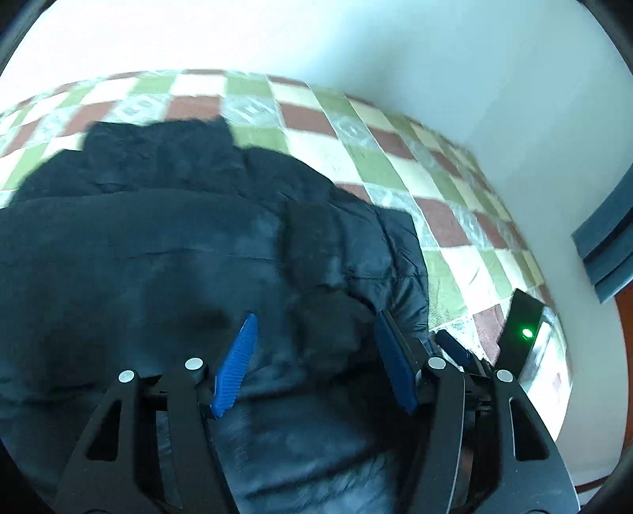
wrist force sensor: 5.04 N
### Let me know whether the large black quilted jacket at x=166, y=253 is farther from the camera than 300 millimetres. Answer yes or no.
No.

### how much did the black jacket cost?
can't tell the price of the jacket from a photo.

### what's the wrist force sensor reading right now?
5.04 N

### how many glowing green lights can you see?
just one

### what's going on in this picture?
a black puffy jacket is lying on a checkered patchwork surface in green, brown and white, with black gripper arms with blue pads reaching in from the bottom.

